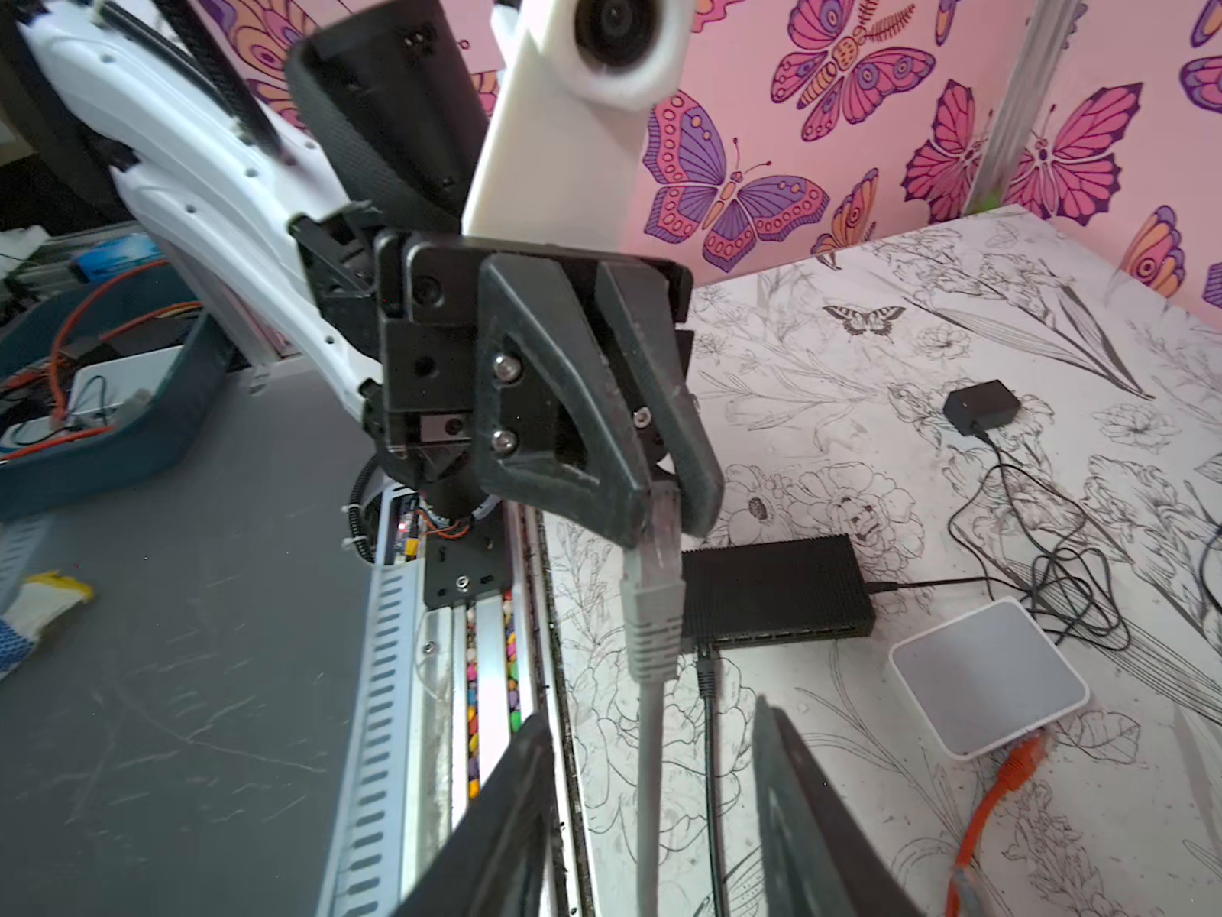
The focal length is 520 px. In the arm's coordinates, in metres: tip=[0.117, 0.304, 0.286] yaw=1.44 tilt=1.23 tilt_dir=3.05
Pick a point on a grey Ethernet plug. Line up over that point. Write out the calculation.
Grey Ethernet plug: pixel (654, 587)
Going straight down, the gripper lands at: (696, 895)
Gap right in the picture ≈ 0.002 m
Gap up in the picture ≈ 0.028 m
Picture right, in the arm's axes = (cos(yaw), sin(yaw)) = (cos(1.44), sin(1.44)) = (0.130, 0.991)
Picture up, in the arm's axes = (-sin(yaw), cos(yaw)) = (-0.991, 0.130)
Move = gap right · picture right + gap up · picture up = 0.002 · (0.130, 0.991) + 0.028 · (-0.991, 0.130) = (-0.027, 0.006) m
New position = tip + move = (0.117, 0.304) + (-0.027, 0.006) = (0.090, 0.310) m
Distance to move = √((-0.027)² + 0.006²) = 0.028 m
Lined up before the move (within 0.02 m)? 0.028 ≥ 0.02, so no
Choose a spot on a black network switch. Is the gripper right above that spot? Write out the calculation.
Black network switch: pixel (772, 587)
Going straight down, the gripper lands at: (696, 895)
Gap right in the picture ≈ 0.068 m
Gap up in the picture ≈ 0.161 m
Picture right, in the arm's axes = (cos(yaw), sin(yaw)) = (cos(1.44), sin(1.44)) = (0.130, 0.991)
Picture up, in the arm's axes = (-sin(yaw), cos(yaw)) = (-0.991, 0.130)
Move = gap right · picture right + gap up · picture up = 0.068 · (0.130, 0.991) + 0.161 · (-0.991, 0.130) = (-0.151, 0.088) m
New position = tip + move = (0.117, 0.304) + (-0.151, 0.088) = (-0.034, 0.392) m
Distance to move = √((-0.151)² + 0.088²) = 0.175 m
Lined up (within 0.02 m)? 0.175 ≥ 0.02, so no
